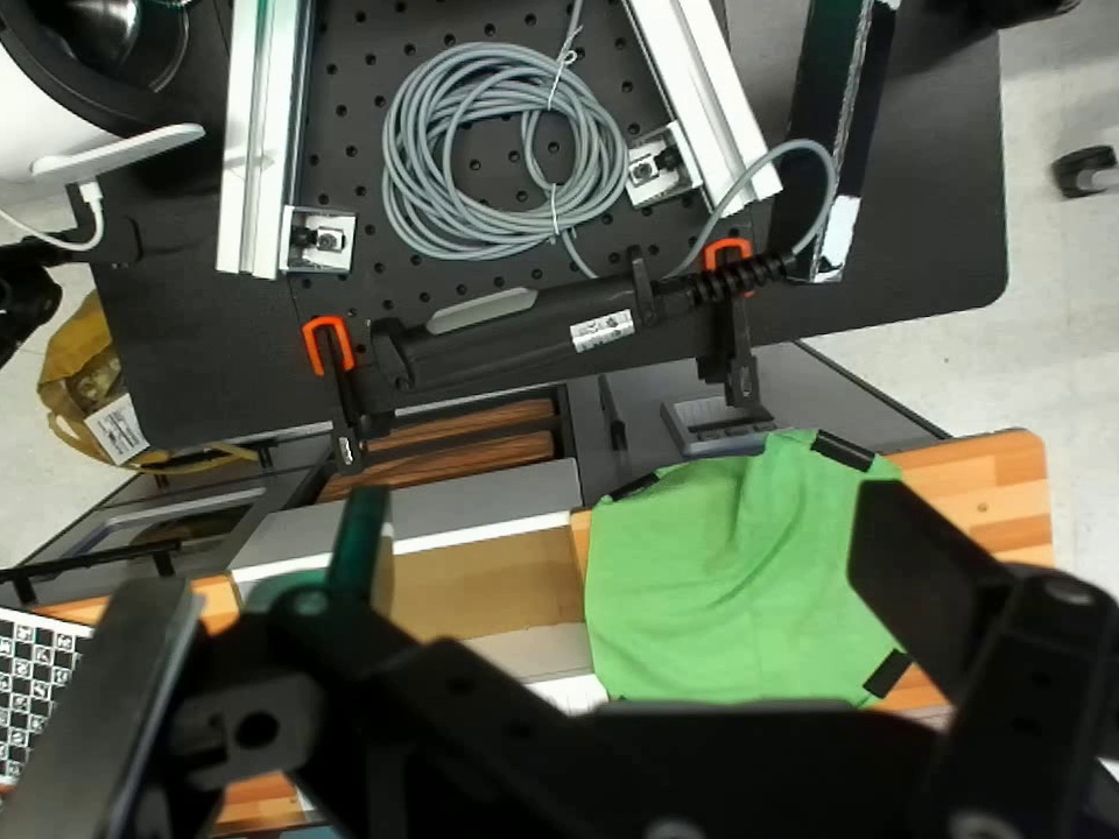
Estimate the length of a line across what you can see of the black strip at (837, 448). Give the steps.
True size ≈ 5.1 cm
Edges: (815, 439), (871, 464)
Size in pixels = √((871 - 815)² + (464 - 439)²) = 61 px
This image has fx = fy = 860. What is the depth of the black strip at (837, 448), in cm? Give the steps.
Depth = focal length · true size / size in pixels = 860 · 5.1 / 61 = 71.9 cm
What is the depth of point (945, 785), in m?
0.07
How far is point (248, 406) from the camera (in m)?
0.77
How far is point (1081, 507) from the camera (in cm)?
131.4
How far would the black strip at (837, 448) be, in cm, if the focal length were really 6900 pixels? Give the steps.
Depth = focal length · true size / size in pixels = 6900 · 5.1 / 61 = 576.9 cm
